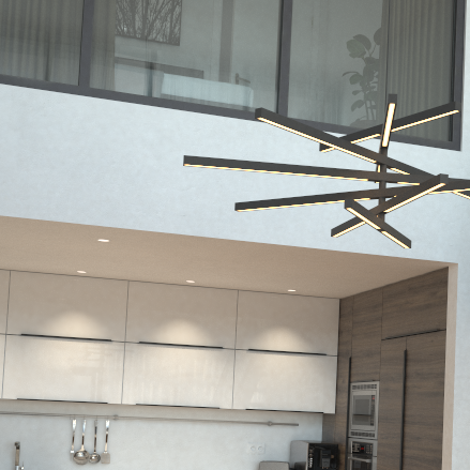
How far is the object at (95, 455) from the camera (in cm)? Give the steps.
Endpoints: (83, 418), (83, 464)
True span ≈ 35.4 cm
Span in pixels = 464 − 418 = 46 px
Focal length ≈ 950 px
Depth = focal length × true span / span in pixels = 950 × 35.4 / 46 = 731.1 cm
